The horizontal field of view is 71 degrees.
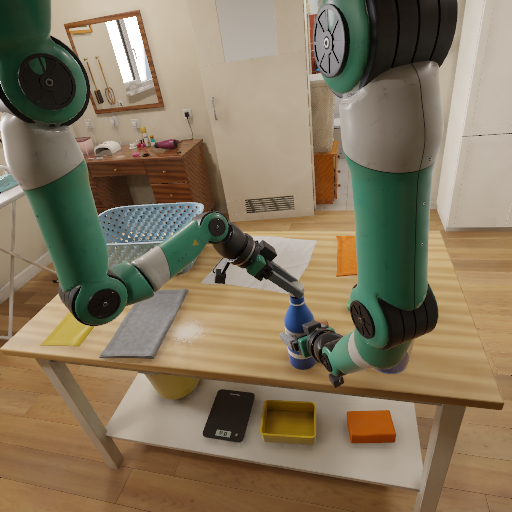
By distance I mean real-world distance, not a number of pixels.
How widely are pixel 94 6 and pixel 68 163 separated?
3.242 m

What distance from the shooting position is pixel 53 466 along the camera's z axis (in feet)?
5.340

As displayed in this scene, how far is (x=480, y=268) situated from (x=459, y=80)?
128.9 cm

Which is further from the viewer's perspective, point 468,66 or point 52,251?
point 468,66

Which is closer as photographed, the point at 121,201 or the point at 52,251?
the point at 52,251

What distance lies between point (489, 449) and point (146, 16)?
3.501 metres

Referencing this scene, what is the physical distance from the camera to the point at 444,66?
100.67 inches

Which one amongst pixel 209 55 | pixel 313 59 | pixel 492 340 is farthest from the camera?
pixel 313 59

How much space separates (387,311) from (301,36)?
2.700 metres

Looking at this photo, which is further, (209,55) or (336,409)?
(209,55)

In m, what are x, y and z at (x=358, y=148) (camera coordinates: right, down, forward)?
(0.097, -0.102, 0.340)

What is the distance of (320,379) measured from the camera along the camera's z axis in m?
0.878

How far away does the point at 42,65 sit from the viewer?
0.393 metres

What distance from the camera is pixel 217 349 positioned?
100.7 cm

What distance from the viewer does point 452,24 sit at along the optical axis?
29.8 centimetres

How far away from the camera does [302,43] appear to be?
2576 millimetres

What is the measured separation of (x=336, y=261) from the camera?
1.287 meters

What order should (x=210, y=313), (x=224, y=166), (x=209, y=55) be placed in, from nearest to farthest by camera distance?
(x=210, y=313) < (x=209, y=55) < (x=224, y=166)

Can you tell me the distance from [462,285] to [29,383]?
105.54 inches

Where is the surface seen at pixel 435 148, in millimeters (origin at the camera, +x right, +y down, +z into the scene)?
(166, -100, 332)

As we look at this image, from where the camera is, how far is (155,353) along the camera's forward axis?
1.016 m

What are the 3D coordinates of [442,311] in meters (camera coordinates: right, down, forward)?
(0.527, 0.157, 1.012)

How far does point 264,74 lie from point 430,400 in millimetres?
2569
